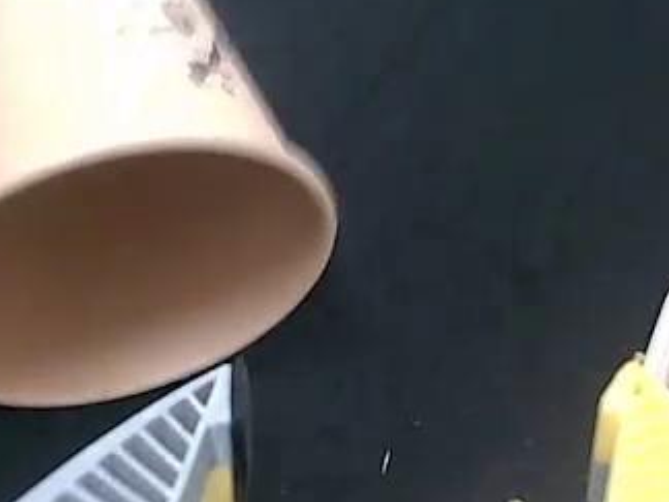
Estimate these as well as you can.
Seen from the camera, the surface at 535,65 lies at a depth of 29 cm.
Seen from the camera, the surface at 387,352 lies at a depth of 22 cm.
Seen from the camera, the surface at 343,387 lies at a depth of 21 cm.
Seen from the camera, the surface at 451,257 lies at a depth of 24 cm.
